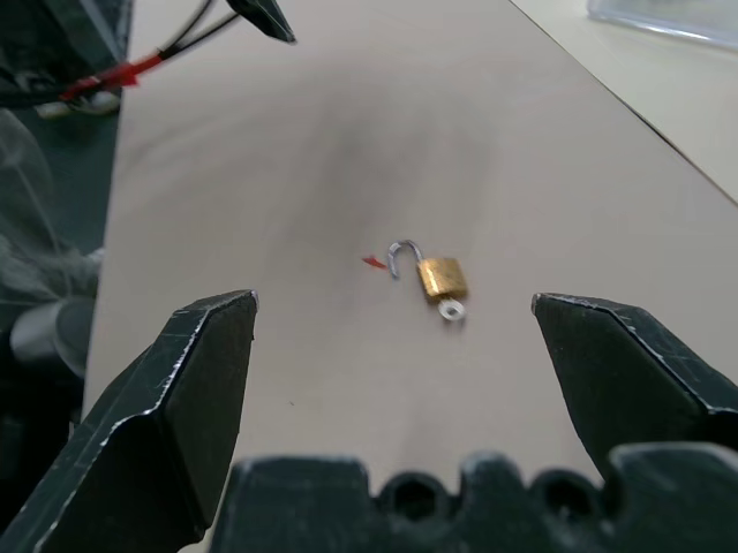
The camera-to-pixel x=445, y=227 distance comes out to 0.271 meters.
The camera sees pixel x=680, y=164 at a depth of 0.288 meters.
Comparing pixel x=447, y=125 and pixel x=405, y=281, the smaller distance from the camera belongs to pixel x=405, y=281.
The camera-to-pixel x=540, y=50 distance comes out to 0.403 meters.
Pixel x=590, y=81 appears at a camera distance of 0.364 meters.
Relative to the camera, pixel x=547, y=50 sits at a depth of 0.402 meters.
